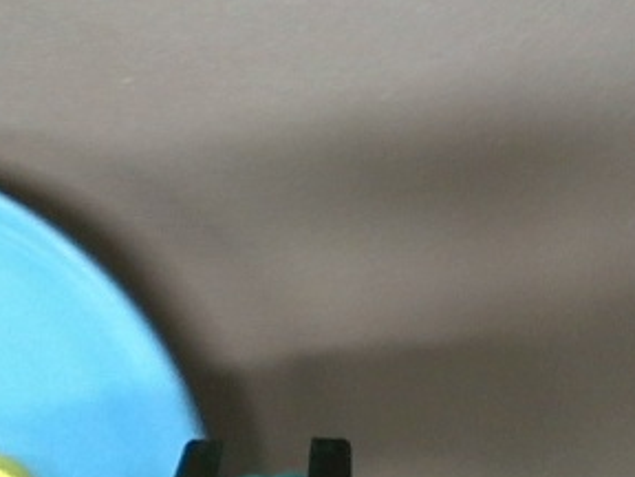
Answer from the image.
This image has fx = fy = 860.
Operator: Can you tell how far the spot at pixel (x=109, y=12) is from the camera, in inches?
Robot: 8.8 inches
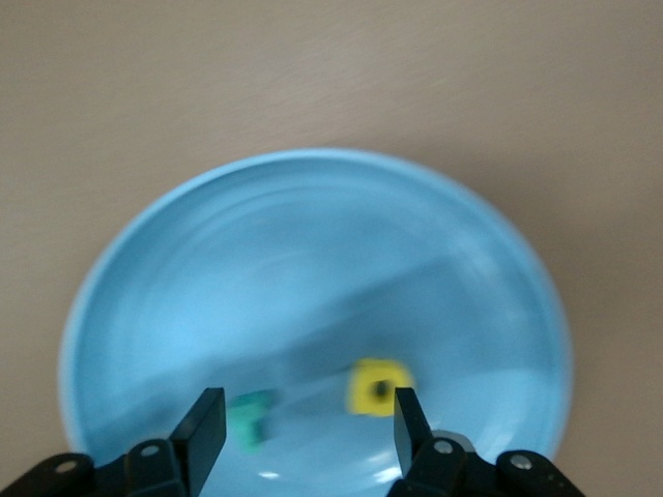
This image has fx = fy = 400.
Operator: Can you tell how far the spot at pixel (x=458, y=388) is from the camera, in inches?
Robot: 6.9 inches
